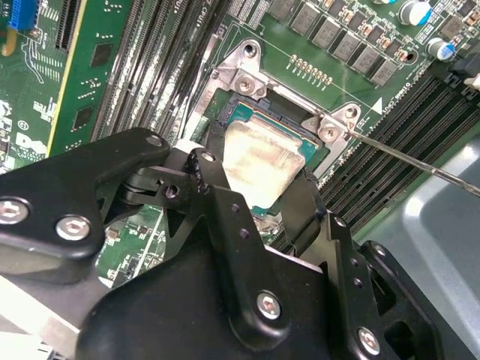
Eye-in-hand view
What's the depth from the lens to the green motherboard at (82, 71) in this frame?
roughly 10.8 centimetres

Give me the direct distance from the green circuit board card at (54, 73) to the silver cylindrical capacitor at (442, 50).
roughly 16.7 centimetres

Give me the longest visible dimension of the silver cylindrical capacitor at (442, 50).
roughly 1.1 centimetres

